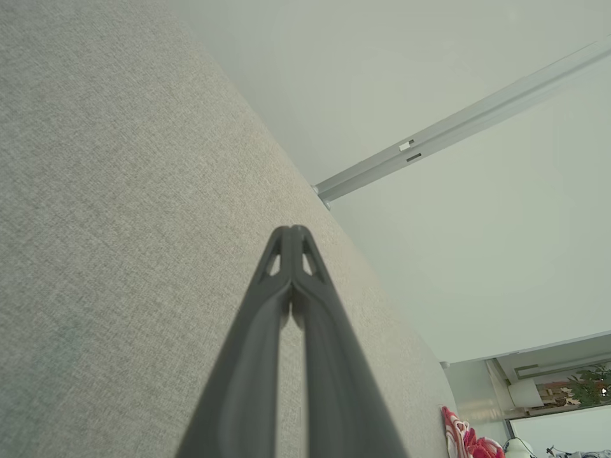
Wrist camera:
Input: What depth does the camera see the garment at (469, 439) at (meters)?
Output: Approximately 0.466 m.
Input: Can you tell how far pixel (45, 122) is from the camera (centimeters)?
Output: Close to 14.3 cm.
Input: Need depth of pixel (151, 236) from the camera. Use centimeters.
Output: I'd say 17.4 cm.
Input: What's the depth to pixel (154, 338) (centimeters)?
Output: It's 15.5 cm away.
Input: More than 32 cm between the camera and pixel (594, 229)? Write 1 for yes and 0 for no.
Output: 1
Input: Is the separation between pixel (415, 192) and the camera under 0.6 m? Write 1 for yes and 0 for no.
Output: 0
